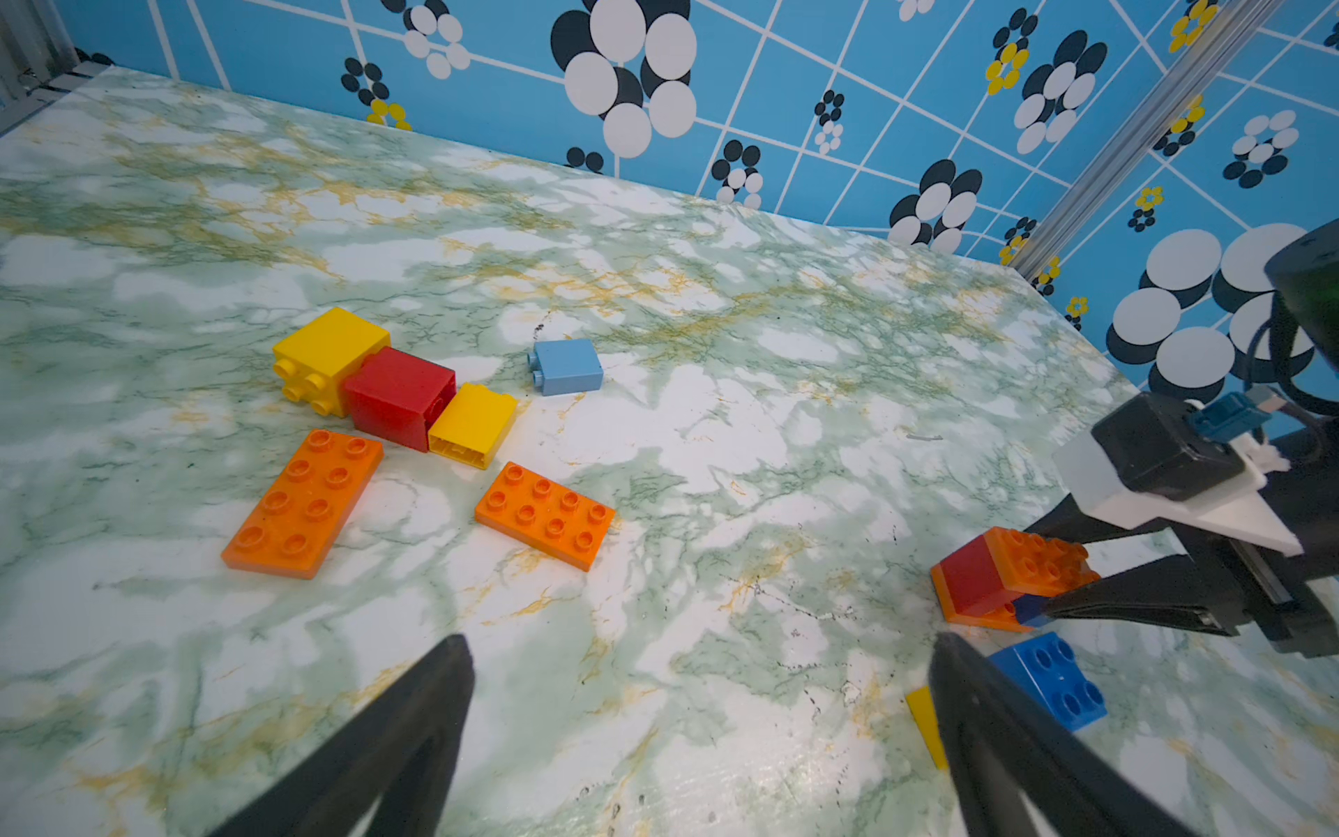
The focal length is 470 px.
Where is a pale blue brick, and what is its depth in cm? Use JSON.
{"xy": [569, 367], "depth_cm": 30.8}
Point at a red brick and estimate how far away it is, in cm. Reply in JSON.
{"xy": [399, 395], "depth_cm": 23.8}
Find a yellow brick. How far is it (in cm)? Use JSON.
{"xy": [329, 349], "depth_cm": 24.1}
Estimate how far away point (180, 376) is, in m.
0.239
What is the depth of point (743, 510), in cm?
29.9
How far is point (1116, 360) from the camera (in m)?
0.751
